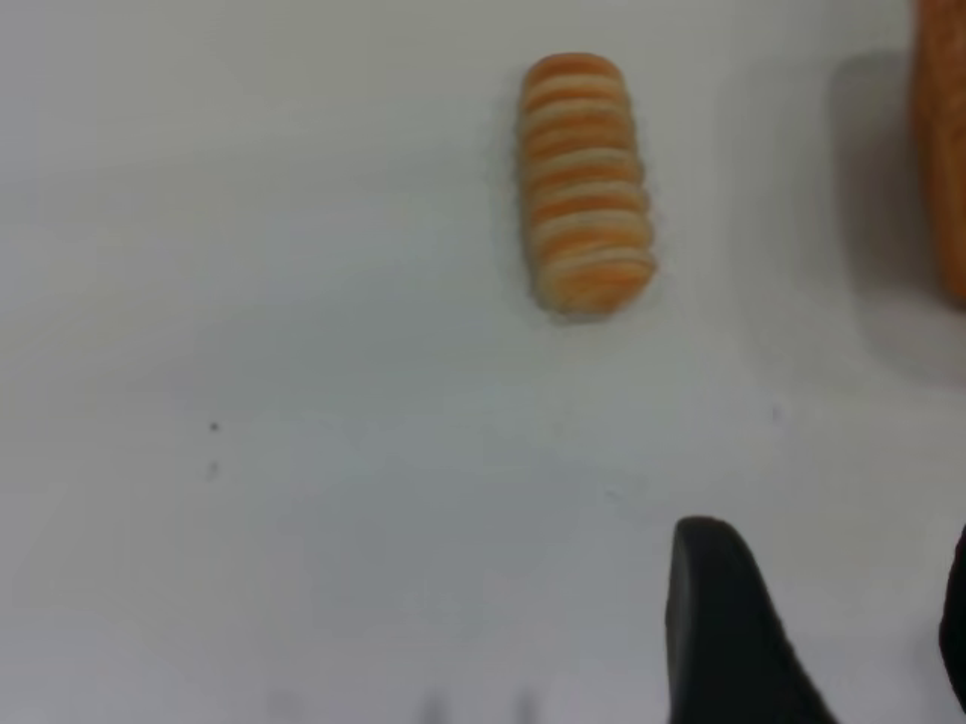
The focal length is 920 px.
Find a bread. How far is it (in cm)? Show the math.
Pixel: (581, 174)
Opposite edges: (522, 190), (641, 179)
Span in pixels = sqrt((641 - 522)**2 + (190 - 179)**2) = 120 px
True span ~ 6.0 cm
Depth = focal length * true span / span in pixels = 920 * 6.0 / 120 = 46.0 cm
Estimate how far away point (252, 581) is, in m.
0.42
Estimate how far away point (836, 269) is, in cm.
49.1
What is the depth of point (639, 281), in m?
0.45
